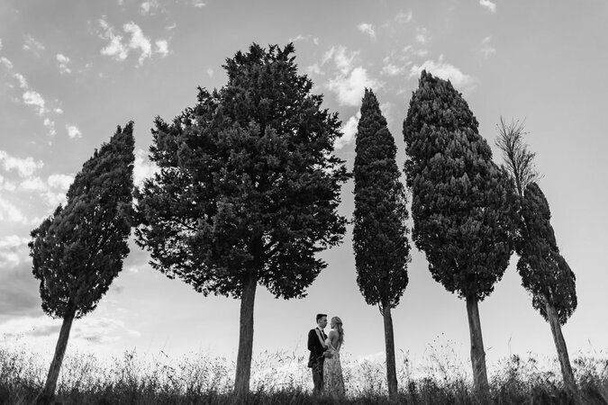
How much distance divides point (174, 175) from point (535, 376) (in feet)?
40.7

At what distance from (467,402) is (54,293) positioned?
1731cm

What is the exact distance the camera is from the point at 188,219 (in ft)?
46.9

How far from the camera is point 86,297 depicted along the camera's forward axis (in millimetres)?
16672

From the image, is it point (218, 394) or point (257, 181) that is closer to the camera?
point (218, 394)

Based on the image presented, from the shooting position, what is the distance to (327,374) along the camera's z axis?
9758 mm

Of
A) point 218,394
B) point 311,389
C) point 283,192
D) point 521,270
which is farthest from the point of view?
point 521,270

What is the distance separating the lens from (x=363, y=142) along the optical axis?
2022cm

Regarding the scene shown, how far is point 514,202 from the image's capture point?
17.2 meters

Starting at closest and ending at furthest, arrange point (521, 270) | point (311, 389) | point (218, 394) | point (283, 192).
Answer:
point (218, 394), point (311, 389), point (283, 192), point (521, 270)

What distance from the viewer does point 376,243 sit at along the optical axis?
17.7 m

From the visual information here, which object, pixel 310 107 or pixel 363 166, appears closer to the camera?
pixel 310 107

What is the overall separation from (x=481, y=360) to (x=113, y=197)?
1682 cm

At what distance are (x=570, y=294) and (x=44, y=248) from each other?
21.6m

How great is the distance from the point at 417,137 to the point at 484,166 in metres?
3.13

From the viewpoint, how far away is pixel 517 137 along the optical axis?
19.2m

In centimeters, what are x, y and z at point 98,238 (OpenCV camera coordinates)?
(-913, 162, 1798)

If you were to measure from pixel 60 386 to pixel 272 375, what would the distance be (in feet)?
9.94

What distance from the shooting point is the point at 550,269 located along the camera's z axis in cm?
1605

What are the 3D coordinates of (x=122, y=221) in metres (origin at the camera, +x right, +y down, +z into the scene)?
(-8.32, 0.89, 18.59)

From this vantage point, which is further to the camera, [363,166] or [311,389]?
[363,166]

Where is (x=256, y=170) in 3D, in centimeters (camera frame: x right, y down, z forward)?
(-166, -111, 1405)

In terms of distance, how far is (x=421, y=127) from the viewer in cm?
1858
